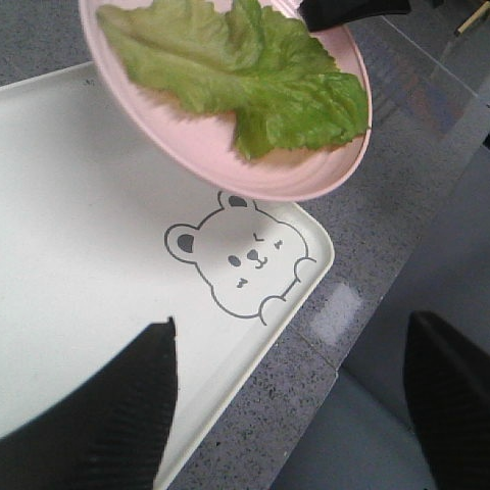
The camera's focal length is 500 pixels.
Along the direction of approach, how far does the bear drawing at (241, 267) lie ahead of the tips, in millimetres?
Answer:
~228 mm
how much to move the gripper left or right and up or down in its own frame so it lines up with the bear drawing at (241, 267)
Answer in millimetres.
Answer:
29 mm left and 92 mm down
